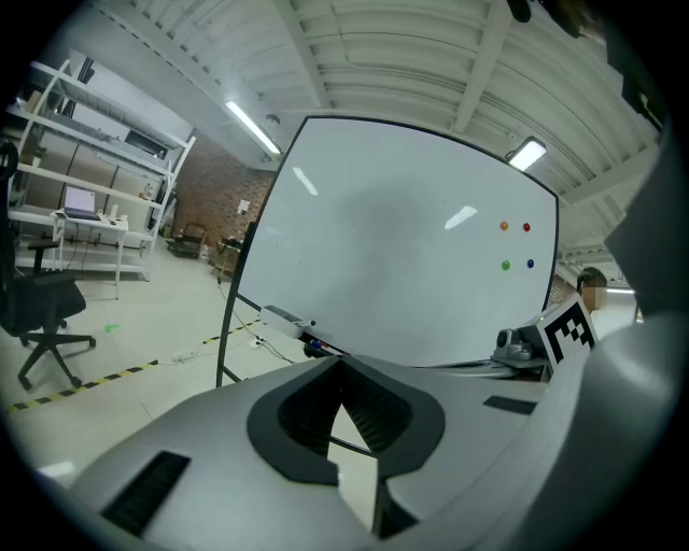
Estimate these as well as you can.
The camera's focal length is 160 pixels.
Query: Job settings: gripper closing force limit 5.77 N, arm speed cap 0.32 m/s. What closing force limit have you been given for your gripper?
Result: My gripper's closing force limit is 5.77 N.
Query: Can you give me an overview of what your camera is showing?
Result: I'm looking into a bright indoor workspace, with a large whiteboard on a dark-framed stand in front of my gripper. On the left there are white shelves, a desk with an open laptop and a black office chair, with yellow-and-black tape on the pale floor. On the right, part of a person's head shows behind a black-and-white patterned marker.
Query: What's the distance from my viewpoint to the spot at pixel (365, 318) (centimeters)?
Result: approximately 51.9 cm
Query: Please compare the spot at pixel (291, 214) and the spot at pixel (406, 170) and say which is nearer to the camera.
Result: the spot at pixel (406, 170)
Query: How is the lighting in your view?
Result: Bright, with ceiling lights reflecting off the board
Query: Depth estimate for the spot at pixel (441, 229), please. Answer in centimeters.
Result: approximately 46.6 cm
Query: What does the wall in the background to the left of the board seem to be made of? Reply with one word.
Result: Brick
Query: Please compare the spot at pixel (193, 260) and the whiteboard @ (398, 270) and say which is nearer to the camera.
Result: the whiteboard @ (398, 270)
